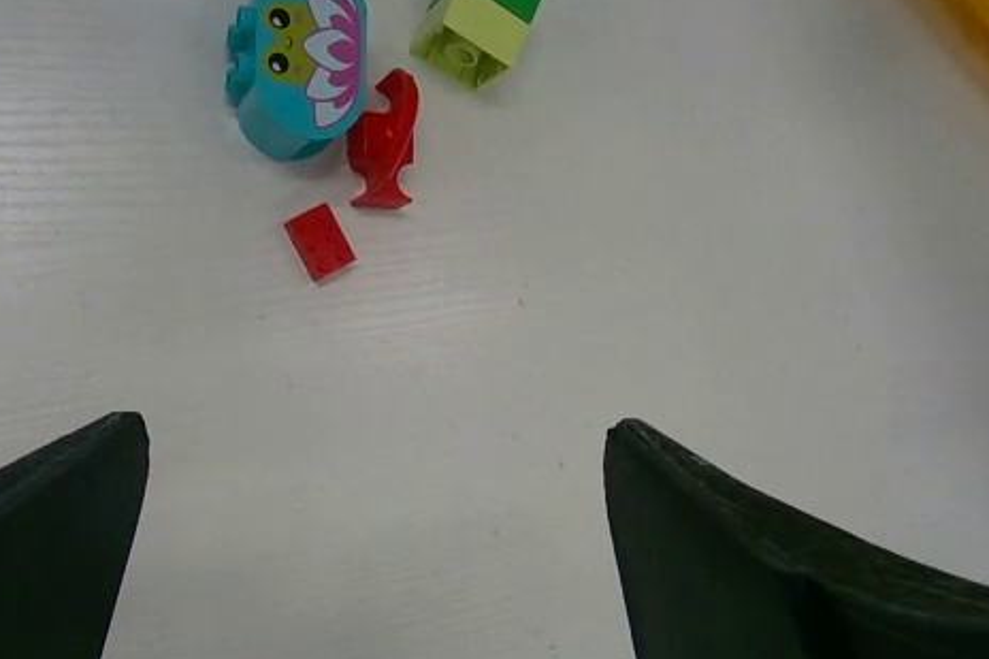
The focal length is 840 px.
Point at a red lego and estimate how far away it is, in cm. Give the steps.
Location: (382, 135)
Endpoints: (376, 208), (386, 76)
Size in pixels = sqrt((386 - 376)^2 + (208 - 76)^2) = 132 px
Actual size ≈ 4.9 cm
Distance = focal length * actual size / size in pixels = 840 * 4.9 / 132 = 31.2 cm
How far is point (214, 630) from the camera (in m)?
0.284
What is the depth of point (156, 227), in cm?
28.3
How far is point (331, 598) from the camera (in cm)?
30.1
